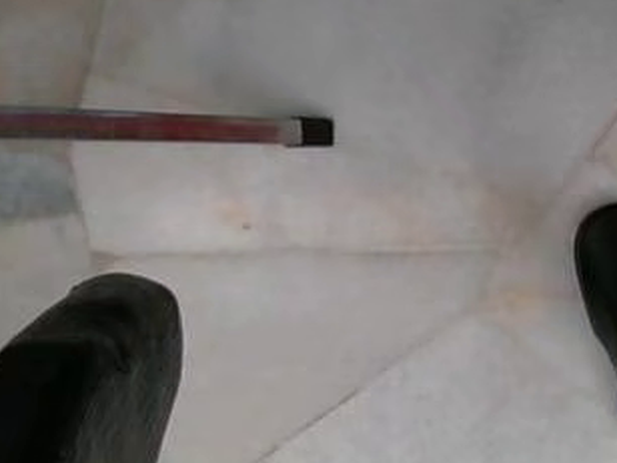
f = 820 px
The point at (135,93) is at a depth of 677 mm.
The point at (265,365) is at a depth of 669 mm.
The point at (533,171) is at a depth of 603 mm.
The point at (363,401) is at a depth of 649 mm.
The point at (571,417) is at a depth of 607 mm.
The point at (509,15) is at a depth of 599 mm.
